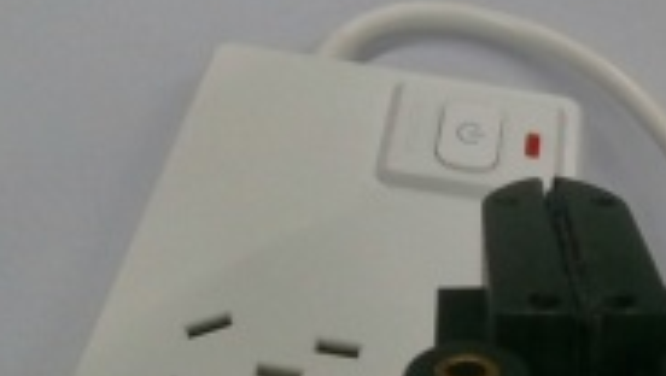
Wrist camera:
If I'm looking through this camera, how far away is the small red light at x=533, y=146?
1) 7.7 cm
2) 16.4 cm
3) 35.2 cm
2
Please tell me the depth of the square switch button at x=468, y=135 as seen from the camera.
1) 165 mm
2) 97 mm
1
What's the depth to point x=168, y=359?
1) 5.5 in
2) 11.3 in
1
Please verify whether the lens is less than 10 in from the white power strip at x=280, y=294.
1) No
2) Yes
2
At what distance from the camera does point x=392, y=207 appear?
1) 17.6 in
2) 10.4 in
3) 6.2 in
3
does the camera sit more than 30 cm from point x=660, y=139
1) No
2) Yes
1
